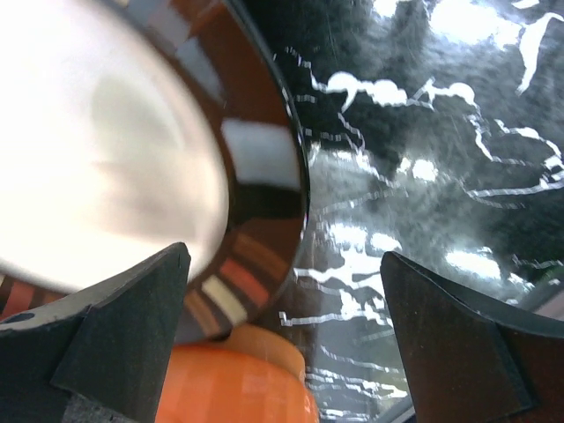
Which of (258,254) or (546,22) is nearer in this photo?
(546,22)

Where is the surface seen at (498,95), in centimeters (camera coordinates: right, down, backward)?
(7.6, -4.3, -12.2)

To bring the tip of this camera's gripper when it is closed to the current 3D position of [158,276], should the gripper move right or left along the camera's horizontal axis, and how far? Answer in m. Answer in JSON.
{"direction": "left", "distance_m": 0.042}

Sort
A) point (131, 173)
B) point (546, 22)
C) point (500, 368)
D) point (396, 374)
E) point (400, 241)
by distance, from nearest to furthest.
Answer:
point (500, 368) → point (546, 22) → point (131, 173) → point (400, 241) → point (396, 374)

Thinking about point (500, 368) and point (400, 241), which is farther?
point (400, 241)

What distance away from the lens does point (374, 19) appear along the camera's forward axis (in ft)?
0.36

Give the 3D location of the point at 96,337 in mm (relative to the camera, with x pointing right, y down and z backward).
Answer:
(-44, 29, -80)

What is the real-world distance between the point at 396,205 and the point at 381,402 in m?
0.22

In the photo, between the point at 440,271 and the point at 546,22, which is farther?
the point at 440,271

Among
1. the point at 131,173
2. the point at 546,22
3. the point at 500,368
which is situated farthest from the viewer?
the point at 131,173

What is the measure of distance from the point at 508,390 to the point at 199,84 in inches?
4.38

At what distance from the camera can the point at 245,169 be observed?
0.414 feet

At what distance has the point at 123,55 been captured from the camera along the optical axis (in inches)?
4.30

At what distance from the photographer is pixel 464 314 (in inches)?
3.23

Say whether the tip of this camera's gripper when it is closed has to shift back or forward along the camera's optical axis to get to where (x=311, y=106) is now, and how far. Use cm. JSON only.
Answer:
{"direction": "back", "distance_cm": 1.9}

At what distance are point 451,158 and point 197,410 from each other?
171 millimetres

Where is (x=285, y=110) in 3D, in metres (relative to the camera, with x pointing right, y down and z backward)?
(0.000, -0.032, -0.105)

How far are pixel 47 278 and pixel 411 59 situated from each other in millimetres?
206

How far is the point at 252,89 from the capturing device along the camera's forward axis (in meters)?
0.10

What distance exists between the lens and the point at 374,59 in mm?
117

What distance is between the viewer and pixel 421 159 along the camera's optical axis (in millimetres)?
141

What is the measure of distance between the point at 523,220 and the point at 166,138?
0.16 metres

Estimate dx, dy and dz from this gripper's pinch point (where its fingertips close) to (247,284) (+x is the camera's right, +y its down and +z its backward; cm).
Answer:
(-1.6, 1.3, -1.3)

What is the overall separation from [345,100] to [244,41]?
0.05m

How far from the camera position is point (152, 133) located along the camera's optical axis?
12.8 cm

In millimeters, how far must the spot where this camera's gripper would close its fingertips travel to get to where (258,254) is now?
10

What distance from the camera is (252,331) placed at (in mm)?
227
